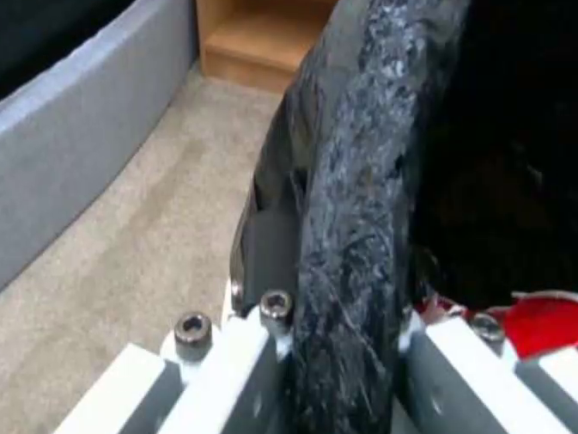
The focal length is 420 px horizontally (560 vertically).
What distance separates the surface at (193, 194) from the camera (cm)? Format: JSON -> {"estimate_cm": 72.9}
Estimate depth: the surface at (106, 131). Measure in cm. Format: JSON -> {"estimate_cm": 69.3}
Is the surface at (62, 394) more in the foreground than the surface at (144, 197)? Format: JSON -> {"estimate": true}
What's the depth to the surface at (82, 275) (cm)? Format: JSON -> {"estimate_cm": 60.9}
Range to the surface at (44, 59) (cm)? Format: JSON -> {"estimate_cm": 61.2}
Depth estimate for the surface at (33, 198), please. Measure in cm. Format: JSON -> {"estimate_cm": 59.0}
